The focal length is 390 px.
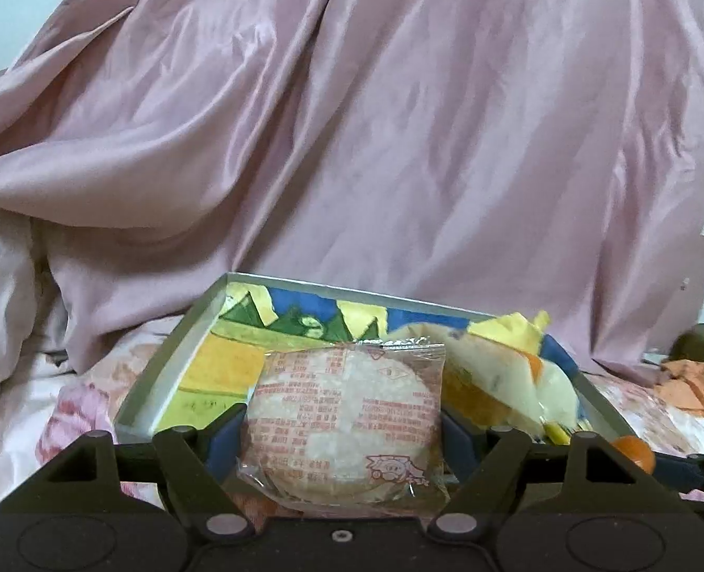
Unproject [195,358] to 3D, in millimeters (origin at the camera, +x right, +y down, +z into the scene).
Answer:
(-126, 57, 294)

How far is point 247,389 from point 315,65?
31.5 centimetres

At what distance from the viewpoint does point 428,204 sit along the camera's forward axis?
49.5 cm

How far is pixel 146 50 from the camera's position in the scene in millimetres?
329

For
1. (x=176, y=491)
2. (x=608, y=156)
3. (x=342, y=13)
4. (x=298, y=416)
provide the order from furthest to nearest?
(x=608, y=156), (x=342, y=13), (x=298, y=416), (x=176, y=491)

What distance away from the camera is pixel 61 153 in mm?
218

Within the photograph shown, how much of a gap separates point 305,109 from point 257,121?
0.049m

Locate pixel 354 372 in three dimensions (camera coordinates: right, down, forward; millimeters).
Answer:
(1, 31, 140)

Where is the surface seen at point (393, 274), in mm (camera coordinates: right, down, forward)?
(55, -15, 516)

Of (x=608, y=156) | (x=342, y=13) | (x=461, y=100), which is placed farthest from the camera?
(x=608, y=156)

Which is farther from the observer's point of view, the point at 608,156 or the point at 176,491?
the point at 608,156

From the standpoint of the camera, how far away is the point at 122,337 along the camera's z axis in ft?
1.062

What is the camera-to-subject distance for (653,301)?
0.566m

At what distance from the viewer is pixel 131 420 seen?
0.575 ft

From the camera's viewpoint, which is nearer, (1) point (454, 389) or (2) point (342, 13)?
(1) point (454, 389)

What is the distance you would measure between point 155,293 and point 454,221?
0.365 meters

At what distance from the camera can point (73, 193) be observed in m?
0.227

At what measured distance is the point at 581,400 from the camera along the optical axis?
0.990 feet

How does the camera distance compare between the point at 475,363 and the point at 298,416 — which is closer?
the point at 298,416

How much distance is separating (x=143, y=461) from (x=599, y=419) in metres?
0.333

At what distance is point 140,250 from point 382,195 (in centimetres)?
30.2

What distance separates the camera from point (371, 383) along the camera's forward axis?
13.5 cm

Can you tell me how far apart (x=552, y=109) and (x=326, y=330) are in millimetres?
408
